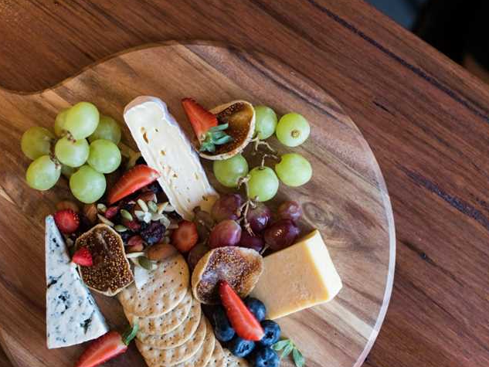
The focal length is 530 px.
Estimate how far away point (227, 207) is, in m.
0.400
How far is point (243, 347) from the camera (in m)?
0.399
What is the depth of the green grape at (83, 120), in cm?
38.4
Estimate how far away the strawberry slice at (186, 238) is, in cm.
40.7
